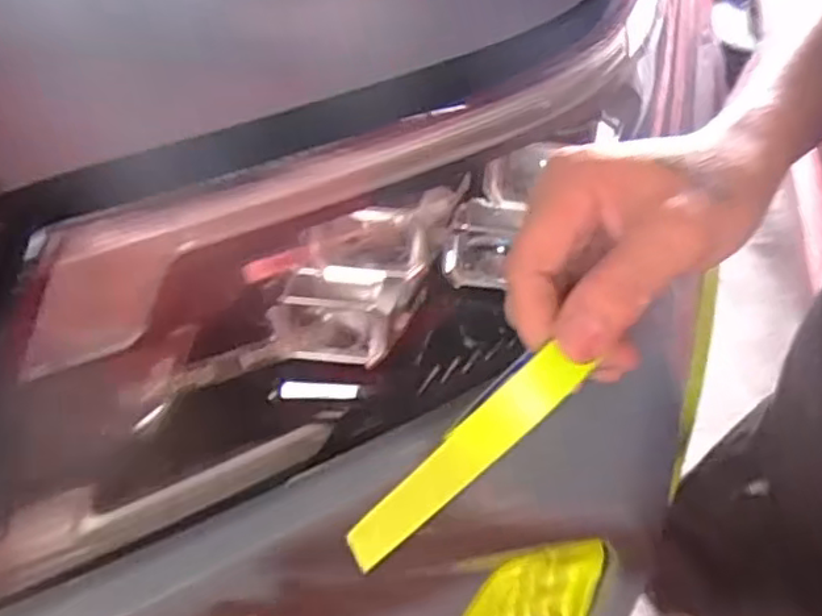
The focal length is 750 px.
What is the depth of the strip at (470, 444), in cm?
29.8
